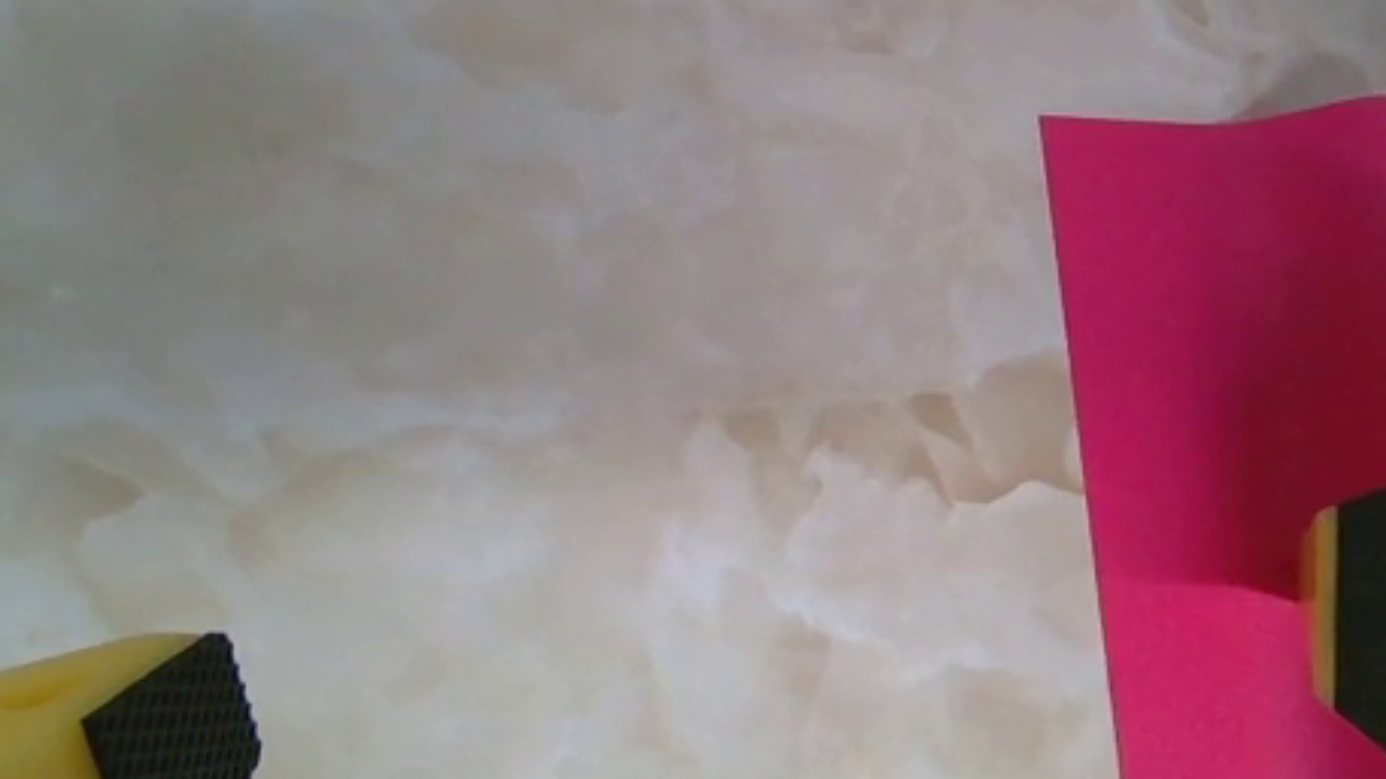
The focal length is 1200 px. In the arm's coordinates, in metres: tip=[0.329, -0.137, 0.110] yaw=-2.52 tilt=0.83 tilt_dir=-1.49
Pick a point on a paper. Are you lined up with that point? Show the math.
Paper: pixel (1302, 319)
Going straight down, the gripper lands at: (503, 628)
Gap right in the image ≈ 0.173 m
Gap up in the image ≈ 0.063 m
Image right, in the arm's axes = (cos(yaw), sin(yaw)) = (cos(-2.52), sin(-2.52)) = (-0.813, -0.582)
Image up, in the arm's axes = (-sin(yaw), cos(yaw)) = (0.582, -0.813)
Move = gap right × image right + gap up × image up = 0.173 × (-0.813, -0.582) + 0.063 × (0.582, -0.813) = (-0.104, -0.152) m
Goal = tip + move = (0.329, -0.137) + (-0.104, -0.152) = (0.225, -0.289) m
Distance to move = √((-0.104)² + (-0.152)²) = 0.184 m
Lined up (within 0.02 m)? 0.184 ≥ 0.02, so no
